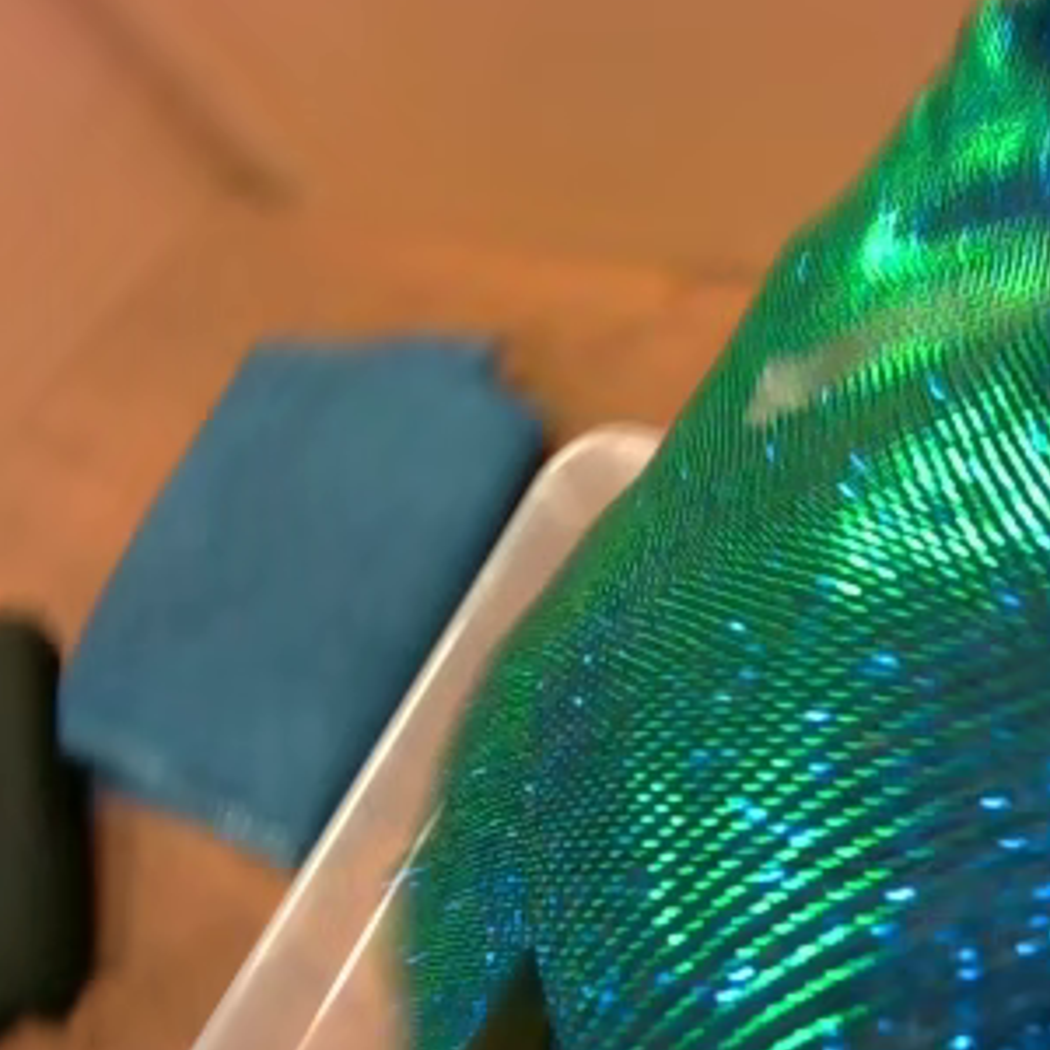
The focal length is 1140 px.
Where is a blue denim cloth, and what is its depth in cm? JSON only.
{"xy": [330, 509], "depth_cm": 62.7}
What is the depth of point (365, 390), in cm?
65.8
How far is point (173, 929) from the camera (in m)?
0.595
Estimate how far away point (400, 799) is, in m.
0.427
